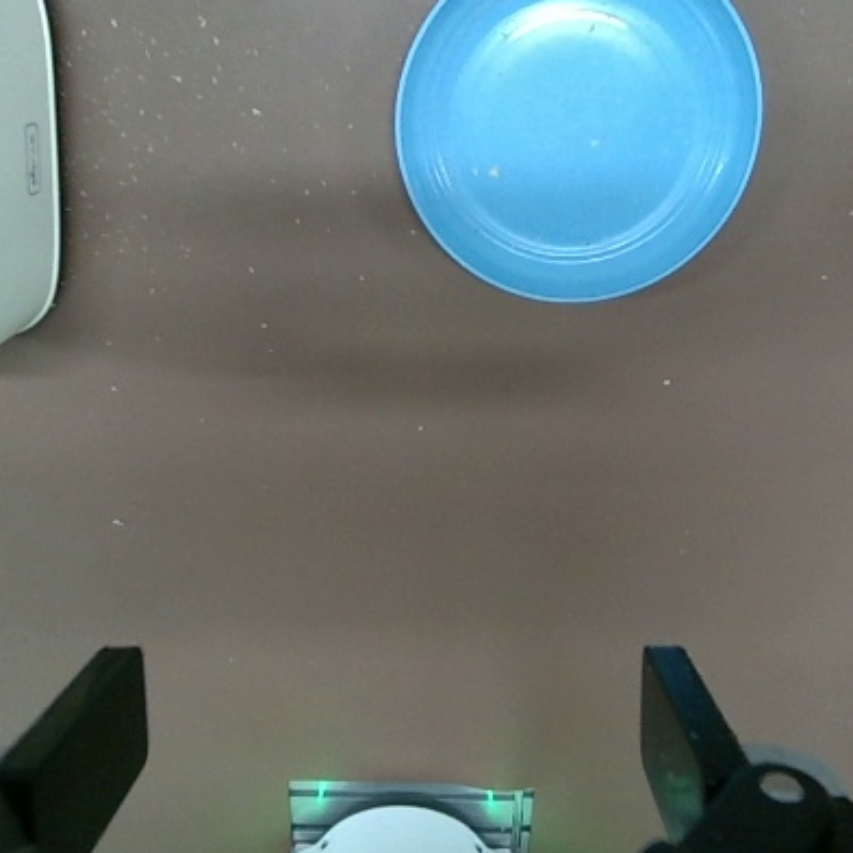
Increasing the gripper's distance from the blue plate located at column 580, row 103 requires a lateral move to the left.
Gripper direction (vertical, image) to get closer to the blue plate located at column 580, row 103: up.
